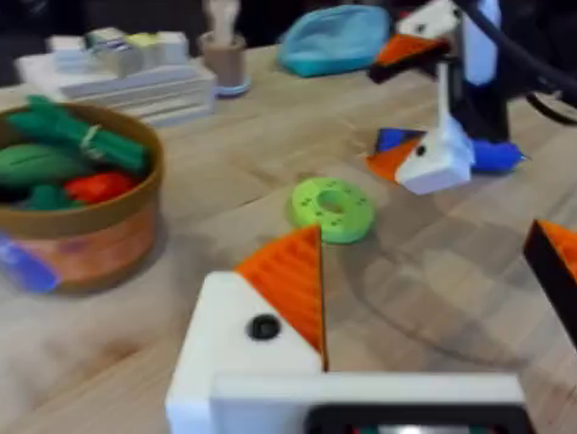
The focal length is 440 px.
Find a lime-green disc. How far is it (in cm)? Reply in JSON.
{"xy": [330, 204], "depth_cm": 48.6}
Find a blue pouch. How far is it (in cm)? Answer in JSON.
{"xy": [336, 38], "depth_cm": 73.2}
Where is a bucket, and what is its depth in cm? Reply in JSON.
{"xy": [66, 251], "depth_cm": 30.0}
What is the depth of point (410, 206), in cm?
52.4
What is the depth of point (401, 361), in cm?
36.6
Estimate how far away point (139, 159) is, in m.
0.35
